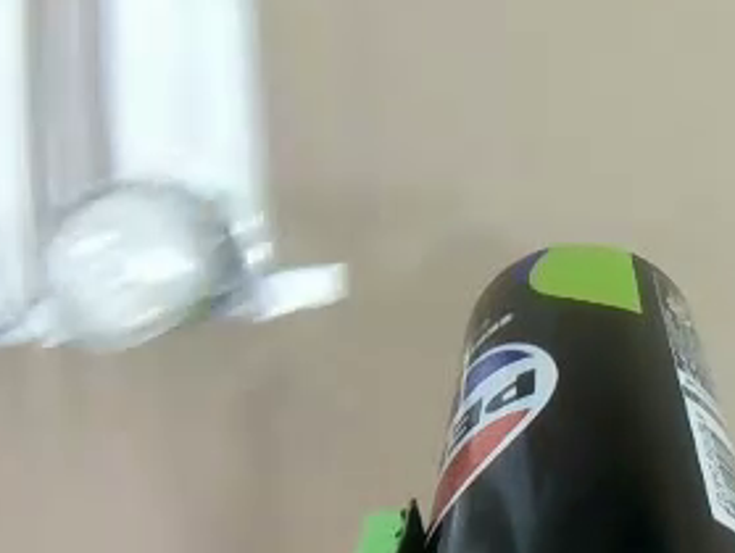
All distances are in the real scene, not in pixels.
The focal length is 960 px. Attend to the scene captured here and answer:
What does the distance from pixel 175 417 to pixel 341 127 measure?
0.534 ft

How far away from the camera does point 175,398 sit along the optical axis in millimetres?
465

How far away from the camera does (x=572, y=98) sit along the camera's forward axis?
0.46 meters

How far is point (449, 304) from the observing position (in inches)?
18.18

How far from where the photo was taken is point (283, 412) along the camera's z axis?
46.6cm

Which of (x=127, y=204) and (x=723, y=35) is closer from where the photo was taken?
(x=127, y=204)

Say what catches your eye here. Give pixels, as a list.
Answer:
- held can (588, 488)

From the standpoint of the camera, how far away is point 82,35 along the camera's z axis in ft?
1.47

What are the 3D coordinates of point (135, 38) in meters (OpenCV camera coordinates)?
(-0.115, -0.113, 0.446)

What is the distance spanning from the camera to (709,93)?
0.46 meters

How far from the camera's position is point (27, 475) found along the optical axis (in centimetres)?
46.8

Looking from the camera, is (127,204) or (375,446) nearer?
(127,204)

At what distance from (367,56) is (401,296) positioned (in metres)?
0.12

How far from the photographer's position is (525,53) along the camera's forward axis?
17.93 inches

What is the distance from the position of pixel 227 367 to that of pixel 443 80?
174mm

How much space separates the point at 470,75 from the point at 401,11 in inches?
1.81

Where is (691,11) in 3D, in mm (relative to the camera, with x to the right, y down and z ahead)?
(162, -136, 454)
